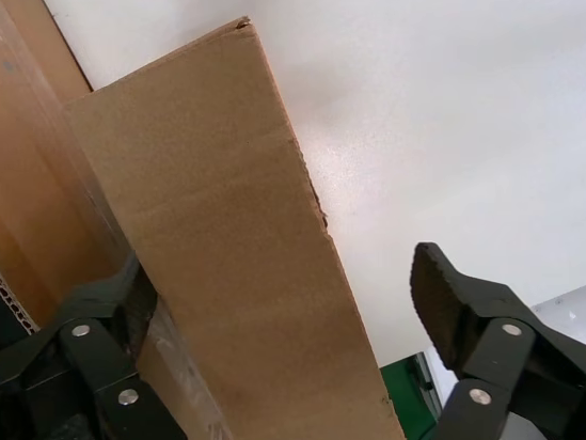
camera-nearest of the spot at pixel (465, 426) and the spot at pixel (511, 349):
the spot at pixel (465, 426)
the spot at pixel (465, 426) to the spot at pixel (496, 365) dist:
0.02 metres
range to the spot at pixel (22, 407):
0.09 metres
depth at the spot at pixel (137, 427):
0.08 metres
